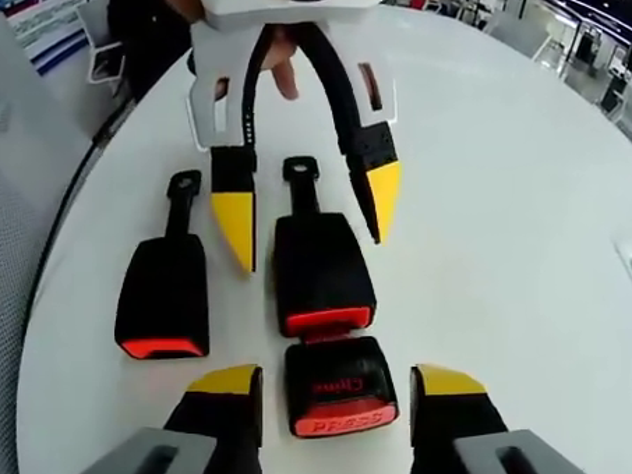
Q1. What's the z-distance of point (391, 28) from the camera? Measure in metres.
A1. 0.582 m

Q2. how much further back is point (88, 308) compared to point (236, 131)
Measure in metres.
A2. 0.031 m

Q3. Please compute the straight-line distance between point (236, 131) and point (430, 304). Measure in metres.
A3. 0.154 m

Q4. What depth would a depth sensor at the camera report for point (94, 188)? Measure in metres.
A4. 0.231 m

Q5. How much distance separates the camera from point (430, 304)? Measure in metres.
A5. 0.179 m

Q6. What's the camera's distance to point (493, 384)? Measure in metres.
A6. 0.143 m

